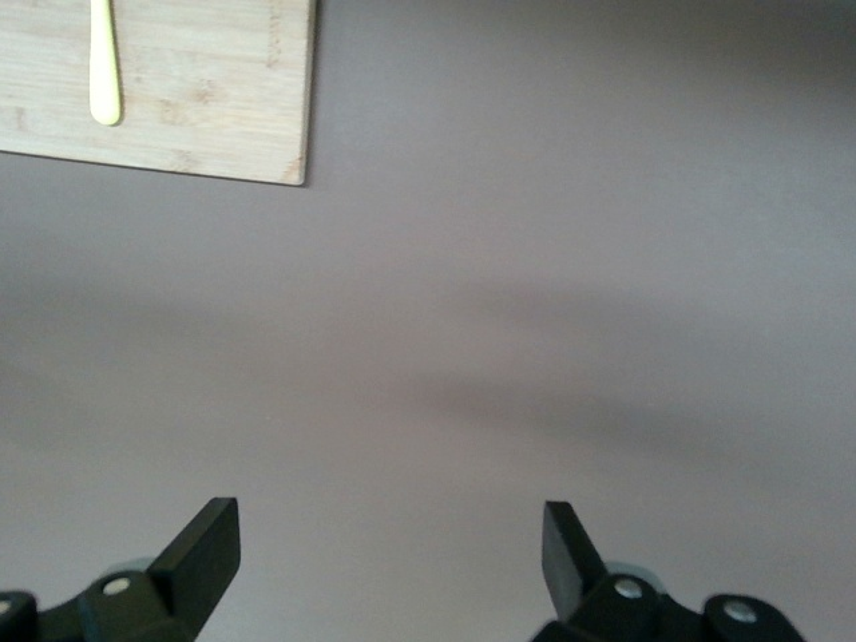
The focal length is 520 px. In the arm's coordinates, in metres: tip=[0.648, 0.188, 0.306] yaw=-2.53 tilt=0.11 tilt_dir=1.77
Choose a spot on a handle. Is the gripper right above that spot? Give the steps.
Handle: pixel (104, 94)
Going straight down, the gripper lands at: (431, 314)
Gap right in the picture ≈ -0.259 m
Gap up in the picture ≈ 0.188 m
Picture right, in the arm's axes = (cos(yaw), sin(yaw)) = (cos(-2.53), sin(-2.53)) = (-0.819, -0.574)
Picture up, in the arm's axes = (-sin(yaw), cos(yaw)) = (0.574, -0.819)
Move = gap right × picture right + gap up × picture up = -0.259 × (-0.819, -0.574) + 0.188 × (0.574, -0.819) = (0.320, -0.005) m
Target = tip + move = (0.648, 0.188) + (0.320, -0.005) = (0.968, 0.183) m
Length of the move = √(0.320² + (-0.005)²) = 0.320 m
Lined up (within 0.02 m)? 0.320 ≥ 0.02, so no
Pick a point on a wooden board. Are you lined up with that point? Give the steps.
Wooden board: pixel (211, 70)
Going straight down, the gripper lands at: (431, 314)
Gap right in the picture ≈ -0.172 m
Gap up in the picture ≈ 0.205 m
Picture right, in the arm's axes = (cos(yaw), sin(yaw)) = (cos(-2.53), sin(-2.53)) = (-0.819, -0.574)
Picture up, in the arm's axes = (-sin(yaw), cos(yaw)) = (0.574, -0.819)
Move = gap right × picture right + gap up × picture up = -0.172 × (-0.819, -0.574) + 0.205 × (0.574, -0.819) = (0.259, -0.069) m
Target = tip + move = (0.648, 0.188) + (0.259, -0.069) = (0.907, 0.119) m
Length of the move = √(0.259² + (-0.069)²) = 0.268 m
Lined up (within 0.02 m)? 0.268 ≥ 0.02, so no
